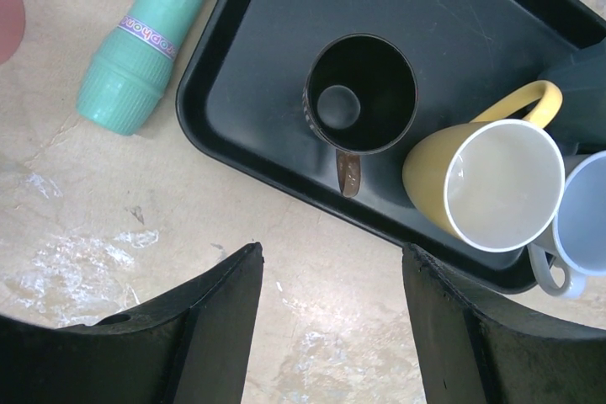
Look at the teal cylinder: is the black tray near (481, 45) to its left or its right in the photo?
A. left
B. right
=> B
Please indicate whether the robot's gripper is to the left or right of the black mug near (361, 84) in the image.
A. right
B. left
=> B
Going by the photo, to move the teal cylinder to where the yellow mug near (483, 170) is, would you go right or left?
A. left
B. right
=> B
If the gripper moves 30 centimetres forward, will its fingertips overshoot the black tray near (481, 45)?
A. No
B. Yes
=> B
